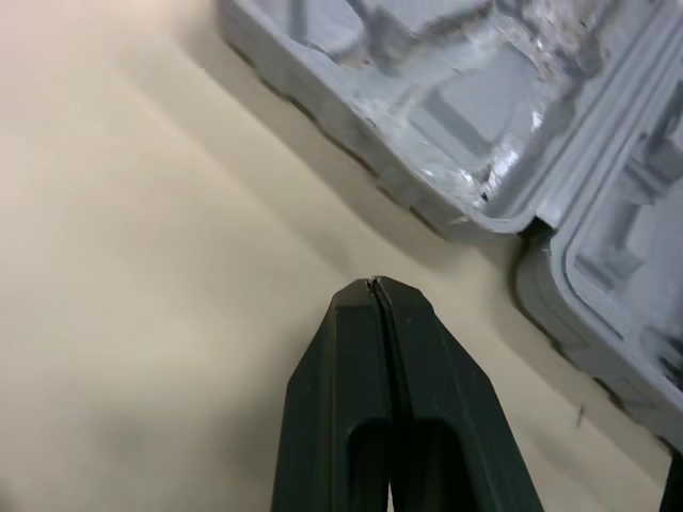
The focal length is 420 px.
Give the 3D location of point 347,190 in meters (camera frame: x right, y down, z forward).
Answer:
(0.002, -0.020, 0.123)

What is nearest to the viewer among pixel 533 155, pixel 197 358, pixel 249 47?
pixel 197 358

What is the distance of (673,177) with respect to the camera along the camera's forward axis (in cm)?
15.1

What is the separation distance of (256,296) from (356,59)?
0.078 m

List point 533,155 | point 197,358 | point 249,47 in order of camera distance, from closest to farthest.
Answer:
point 197,358 < point 249,47 < point 533,155

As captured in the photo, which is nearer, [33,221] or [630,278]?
[33,221]

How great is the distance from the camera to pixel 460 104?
0.138 metres

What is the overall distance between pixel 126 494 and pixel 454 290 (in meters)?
0.093

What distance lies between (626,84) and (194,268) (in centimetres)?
17.2

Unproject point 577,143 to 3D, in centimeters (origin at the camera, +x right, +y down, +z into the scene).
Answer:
(8.1, -4.0, 14.2)

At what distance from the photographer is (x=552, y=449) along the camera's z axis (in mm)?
113

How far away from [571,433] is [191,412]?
0.331 feet

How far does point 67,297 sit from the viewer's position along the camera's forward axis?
94mm

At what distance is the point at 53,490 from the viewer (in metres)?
0.081

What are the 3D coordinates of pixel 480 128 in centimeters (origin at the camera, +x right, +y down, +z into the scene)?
(4.6, -4.3, 13.8)

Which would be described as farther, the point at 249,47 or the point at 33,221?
the point at 249,47

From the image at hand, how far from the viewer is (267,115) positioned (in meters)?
0.125

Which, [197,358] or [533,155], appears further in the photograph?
[533,155]

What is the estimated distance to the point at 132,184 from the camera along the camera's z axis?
107mm

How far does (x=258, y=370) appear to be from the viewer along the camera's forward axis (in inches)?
3.92

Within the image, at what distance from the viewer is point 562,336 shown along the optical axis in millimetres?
118

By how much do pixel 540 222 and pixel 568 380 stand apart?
1.85 inches
